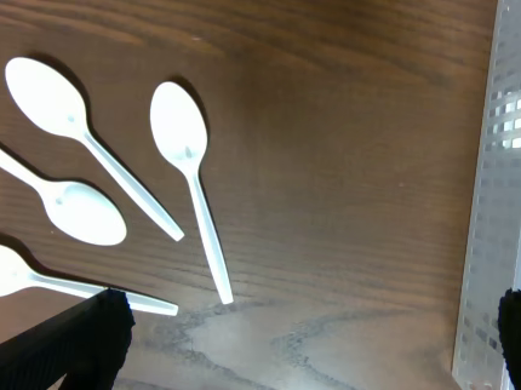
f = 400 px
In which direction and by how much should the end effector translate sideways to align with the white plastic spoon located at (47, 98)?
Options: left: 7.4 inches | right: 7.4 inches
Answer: left: 7.4 inches
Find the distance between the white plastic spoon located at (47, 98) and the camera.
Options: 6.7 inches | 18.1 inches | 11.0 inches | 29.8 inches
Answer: 11.0 inches
